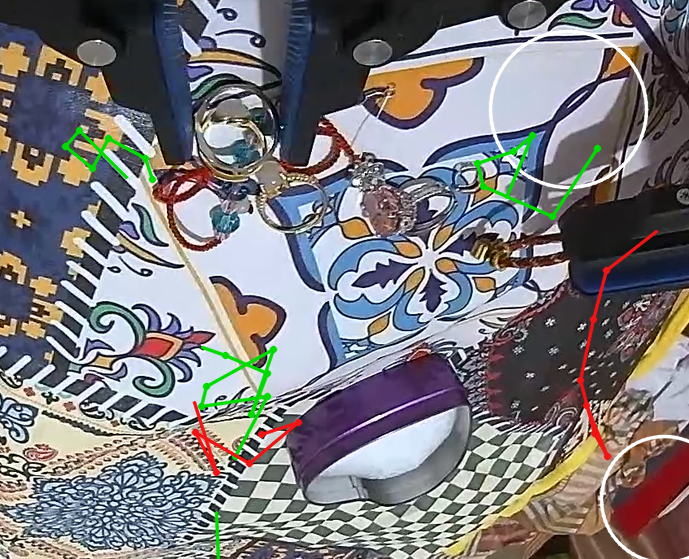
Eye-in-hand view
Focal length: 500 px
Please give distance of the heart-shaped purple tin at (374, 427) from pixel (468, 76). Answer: 169 mm.
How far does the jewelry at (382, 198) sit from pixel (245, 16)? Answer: 68 mm.
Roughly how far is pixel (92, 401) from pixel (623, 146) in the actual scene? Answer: 218 mm.
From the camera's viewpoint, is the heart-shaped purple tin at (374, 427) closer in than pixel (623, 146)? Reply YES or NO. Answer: NO.
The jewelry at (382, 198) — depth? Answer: 151 mm.
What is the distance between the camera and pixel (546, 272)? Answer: 210 mm.
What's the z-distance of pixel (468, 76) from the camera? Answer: 124 mm.
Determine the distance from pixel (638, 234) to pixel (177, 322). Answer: 147 mm.
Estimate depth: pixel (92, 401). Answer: 178 mm.
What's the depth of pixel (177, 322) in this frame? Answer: 164 mm.
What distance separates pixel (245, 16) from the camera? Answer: 103 mm.
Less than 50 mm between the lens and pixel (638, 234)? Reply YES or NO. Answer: NO.
